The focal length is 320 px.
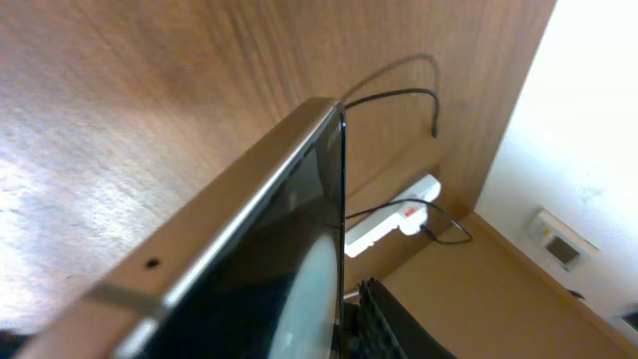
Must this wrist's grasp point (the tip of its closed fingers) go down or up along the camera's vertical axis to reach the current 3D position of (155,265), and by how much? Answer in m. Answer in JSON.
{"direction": "up", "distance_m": 0.019}

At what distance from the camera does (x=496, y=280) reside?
85.2 cm

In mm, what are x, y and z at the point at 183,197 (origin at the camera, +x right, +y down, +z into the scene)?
(-128, 17, 304)

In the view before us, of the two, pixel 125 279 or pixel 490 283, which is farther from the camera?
pixel 490 283

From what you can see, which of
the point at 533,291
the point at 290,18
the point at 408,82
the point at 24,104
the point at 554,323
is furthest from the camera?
the point at 533,291

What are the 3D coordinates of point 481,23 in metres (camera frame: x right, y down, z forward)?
(0.190, -0.184, 0.376)

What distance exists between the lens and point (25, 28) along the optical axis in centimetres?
16.6

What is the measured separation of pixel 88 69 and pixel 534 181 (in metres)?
0.767

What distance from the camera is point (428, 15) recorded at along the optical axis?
319 millimetres

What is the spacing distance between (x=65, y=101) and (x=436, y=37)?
337 millimetres

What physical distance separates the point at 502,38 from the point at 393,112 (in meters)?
0.186

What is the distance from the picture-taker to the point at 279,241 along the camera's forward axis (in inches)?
3.28

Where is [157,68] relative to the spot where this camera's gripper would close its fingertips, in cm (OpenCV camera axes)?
(-10.7, -10.8, 11.9)

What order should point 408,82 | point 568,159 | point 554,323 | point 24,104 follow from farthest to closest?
point 554,323 > point 568,159 > point 408,82 > point 24,104

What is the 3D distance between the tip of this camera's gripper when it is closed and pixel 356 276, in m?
0.694

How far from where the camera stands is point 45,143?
0.678 ft

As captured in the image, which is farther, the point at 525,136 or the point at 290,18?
the point at 525,136

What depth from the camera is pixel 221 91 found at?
9.89 inches

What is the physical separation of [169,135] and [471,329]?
83.2 cm

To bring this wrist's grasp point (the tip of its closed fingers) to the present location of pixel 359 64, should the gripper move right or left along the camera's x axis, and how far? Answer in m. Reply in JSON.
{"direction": "right", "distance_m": 0.039}

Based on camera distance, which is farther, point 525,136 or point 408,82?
point 525,136

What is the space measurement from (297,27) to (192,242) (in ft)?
0.761

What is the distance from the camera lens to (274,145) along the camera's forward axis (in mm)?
88

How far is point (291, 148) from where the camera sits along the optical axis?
8.6 centimetres

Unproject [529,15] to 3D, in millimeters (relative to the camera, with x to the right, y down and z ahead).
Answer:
(275, -216, 419)

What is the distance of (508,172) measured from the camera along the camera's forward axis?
729 mm

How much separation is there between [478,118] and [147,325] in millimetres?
592
